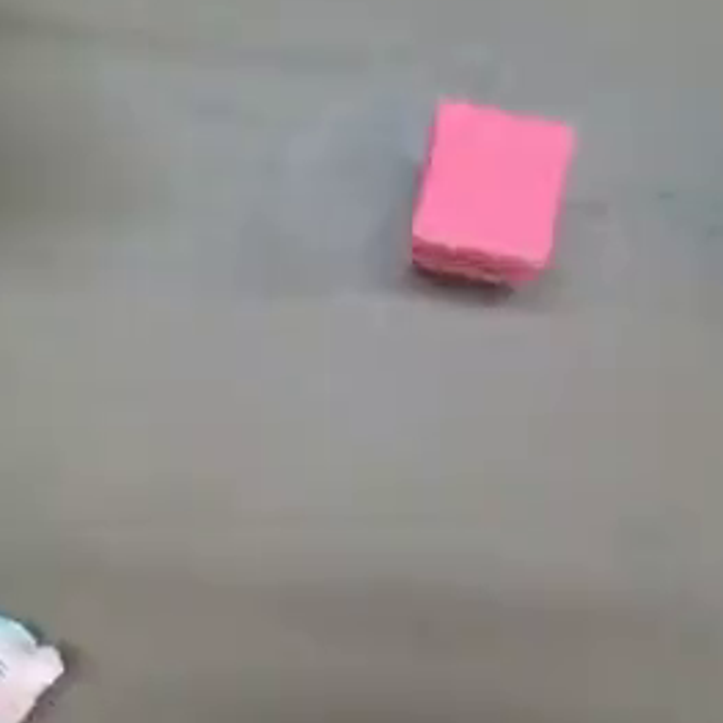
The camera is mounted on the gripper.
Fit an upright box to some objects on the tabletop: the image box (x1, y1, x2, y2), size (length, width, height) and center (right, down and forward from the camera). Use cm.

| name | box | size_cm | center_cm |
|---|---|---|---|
| pink block | [412, 102, 575, 283] | [7.0, 6.1, 12.3] | [5.9, -7.4, 53.7] |

